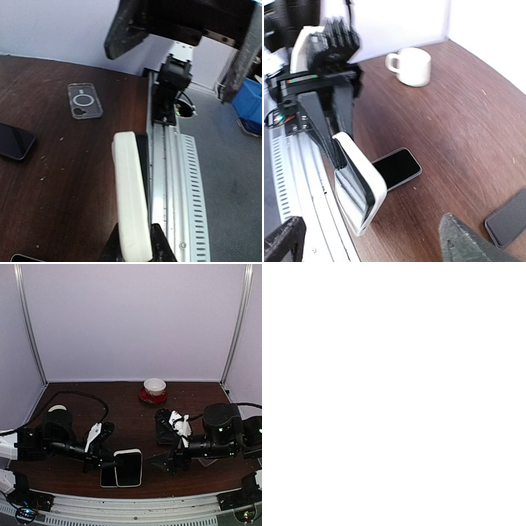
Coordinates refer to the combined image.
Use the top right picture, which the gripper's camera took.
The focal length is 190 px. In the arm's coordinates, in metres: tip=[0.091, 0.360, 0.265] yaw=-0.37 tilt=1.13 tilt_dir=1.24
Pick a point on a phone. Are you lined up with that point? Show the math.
Phone: at (397, 168)
Going straight down, the gripper lands at: (385, 252)
Offset right in the picture ≈ 0.032 m
Offset up in the picture ≈ 0.171 m
Picture right, in the arm's axes = (cos(yaw), sin(yaw)) = (cos(-0.37), sin(-0.37)) = (0.932, -0.362)
Picture up, in the arm's axes = (-sin(yaw), cos(yaw)) = (0.362, 0.932)
Move = offset right · picture right + offset up · picture up = 0.032 · (0.932, -0.362) + 0.171 · (0.362, 0.932) = (0.092, 0.148) m
Target = tip + move = (0.091, 0.360) + (0.092, 0.148) = (0.183, 0.508) m
Distance to move = √(0.092² + 0.148²) = 0.174 m
Lined up (within 0.02 m)? 0.174 ≥ 0.02, so no
